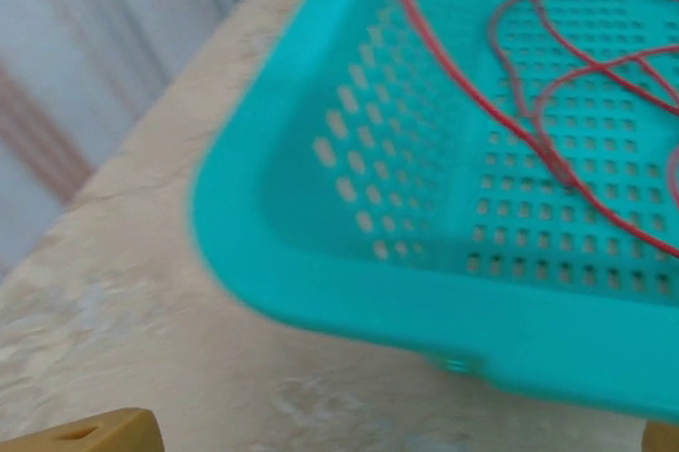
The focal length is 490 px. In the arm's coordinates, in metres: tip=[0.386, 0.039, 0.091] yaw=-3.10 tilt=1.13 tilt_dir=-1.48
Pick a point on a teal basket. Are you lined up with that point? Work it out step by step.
Teal basket: pixel (369, 209)
Where the gripper would land, going straight down: (397, 424)
Gap right in the picture: about -0.009 m
Gap up in the picture: about 0.066 m
Picture right, in the arm's axes = (cos(yaw), sin(yaw)) = (cos(-3.10), sin(-3.10)) = (-0.999, -0.042)
Picture up, in the arm's axes = (-sin(yaw), cos(yaw)) = (0.042, -0.999)
Move = gap right * picture right + gap up * picture up = -0.009 * (-0.999, -0.042) + 0.066 * (0.042, -0.999) = (0.012, -0.066) m
Target = tip + move = (0.386, 0.039) + (0.012, -0.066) = (0.398, -0.027) m
Length of the move = sqrt(0.012^2 + (-0.066)^2) = 0.067 m
Lined up (within 0.02 m)? 0.067 >= 0.02, so no
